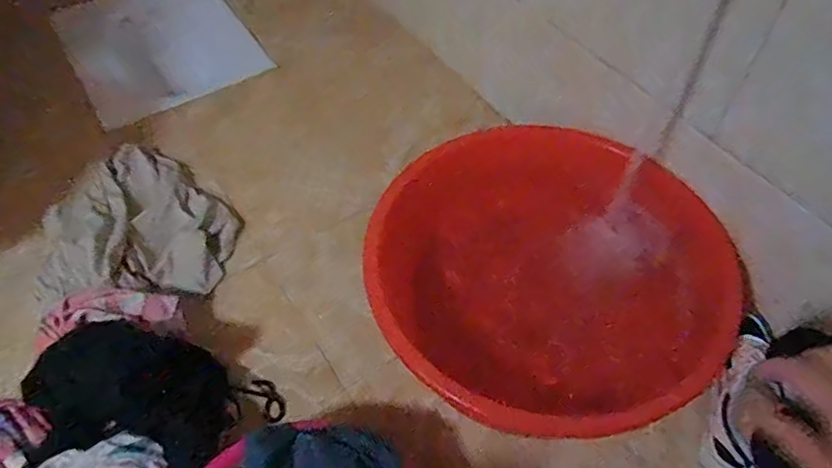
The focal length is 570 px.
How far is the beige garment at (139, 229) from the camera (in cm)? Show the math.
Edge pixels: (42, 225), (243, 225)
Real span ≈ 37.4 cm
Span in pixels = 243 − 42 = 201 px
Depth = focal length × real span / span in pixels = 570 × 37.4 / 201 = 106.1 cm
